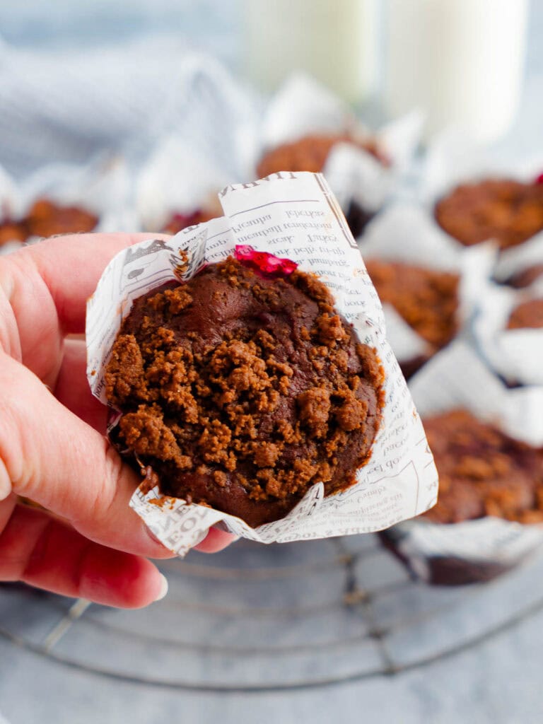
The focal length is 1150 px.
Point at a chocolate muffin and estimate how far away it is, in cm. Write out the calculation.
Location: (244, 390)
Edges: (112, 351), (377, 429)
Span in pixels = sqrt((377 - 112)**2 + (429 - 351)**2) = 276 px
True span ~ 6.7 cm
Depth = focal length * true span / span in pixels = 1150 * 6.7 / 276 = 27.9 cm
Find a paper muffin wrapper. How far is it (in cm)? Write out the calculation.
Location: (343, 271)
Edges: (222, 193), (355, 532)
Span in pixels = sqrt((355 - 222)**2 + (532 - 193)**2) = 364 px
True span ~ 9.1 cm
Depth = focal length * true span / span in pixels = 1150 * 9.1 / 364 = 28.8 cm
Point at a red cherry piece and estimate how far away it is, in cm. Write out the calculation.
Location: (264, 261)
Edges: (235, 252), (293, 271)
Span in pixels = sqrt((293 - 235)**2 + (271 - 252)**2) = 61 px
True span ~ 1.6 cm
Depth = focal length * true span / span in pixels = 1150 * 1.6 / 61 = 30.2 cm
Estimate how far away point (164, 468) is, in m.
0.274
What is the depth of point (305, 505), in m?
0.280
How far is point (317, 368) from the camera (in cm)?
28.1
